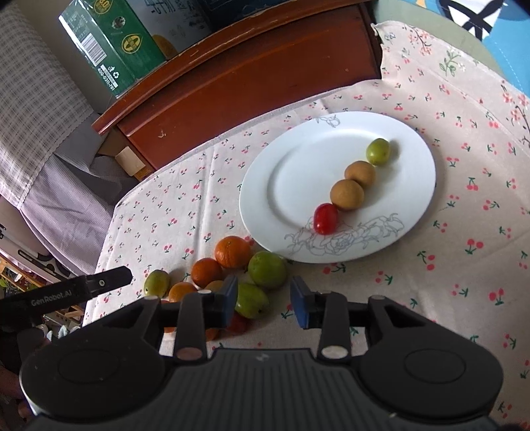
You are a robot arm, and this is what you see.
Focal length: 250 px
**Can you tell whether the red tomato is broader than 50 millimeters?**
No.

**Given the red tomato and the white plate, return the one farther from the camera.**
The more distant is the white plate.

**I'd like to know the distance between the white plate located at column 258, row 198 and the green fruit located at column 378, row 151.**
That's roughly 132 millimeters.

